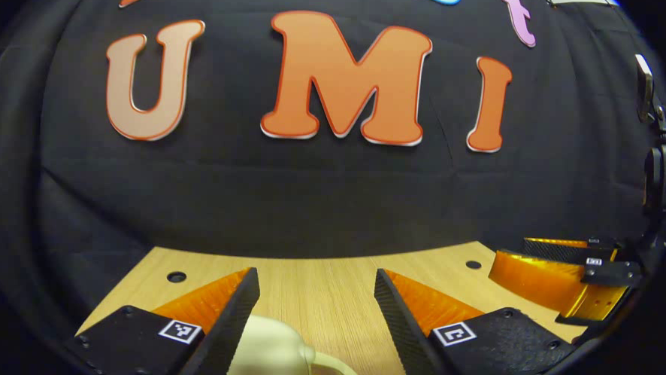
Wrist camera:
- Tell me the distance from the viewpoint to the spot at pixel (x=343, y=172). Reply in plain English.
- The camera is separated from the spot at pixel (x=343, y=172) by 540 mm.
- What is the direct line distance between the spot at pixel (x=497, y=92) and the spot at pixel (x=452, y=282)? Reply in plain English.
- Taking depth into account, the spot at pixel (x=497, y=92) and the spot at pixel (x=452, y=282) are 613 mm apart.
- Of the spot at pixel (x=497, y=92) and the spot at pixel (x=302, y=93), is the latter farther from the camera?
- No.
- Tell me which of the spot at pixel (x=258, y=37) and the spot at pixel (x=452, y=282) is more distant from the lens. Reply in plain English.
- In this photo, of the spot at pixel (x=258, y=37) and the spot at pixel (x=452, y=282), the more distant one is the spot at pixel (x=452, y=282).
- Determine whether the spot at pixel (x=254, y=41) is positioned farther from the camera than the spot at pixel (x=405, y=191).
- No.
